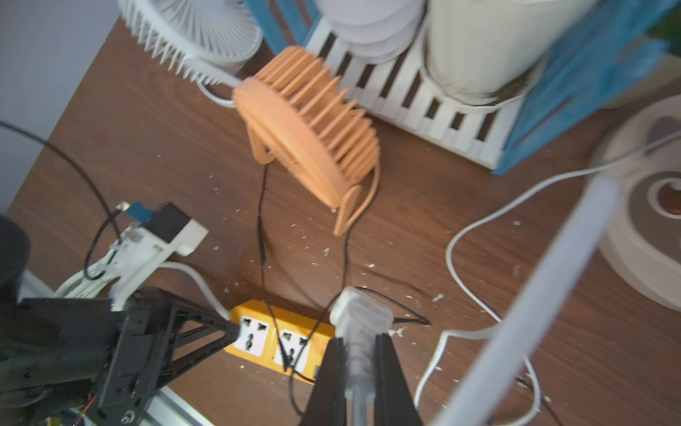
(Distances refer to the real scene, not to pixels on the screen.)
Calculate the distance from the spot at (x=493, y=38) to the spot at (x=164, y=158).
=> Around 0.420 m.
How much deeper does the spot at (x=65, y=125) sit in the image than the spot at (x=221, y=357)?
=> Around 0.082 m.
Say the depth of the spot at (x=164, y=158).
=> Around 0.351 m.
Given the spot at (x=172, y=155) and the spot at (x=608, y=139), return the one farther from the camera.
=> The spot at (x=172, y=155).
